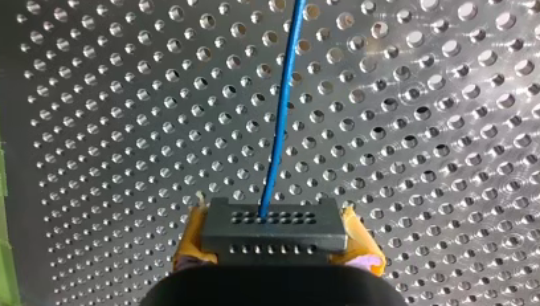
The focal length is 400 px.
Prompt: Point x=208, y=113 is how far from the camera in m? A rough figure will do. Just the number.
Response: 0.28

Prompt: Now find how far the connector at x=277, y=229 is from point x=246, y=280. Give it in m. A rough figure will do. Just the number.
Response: 0.04

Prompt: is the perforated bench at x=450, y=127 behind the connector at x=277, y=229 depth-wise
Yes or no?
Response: Yes.

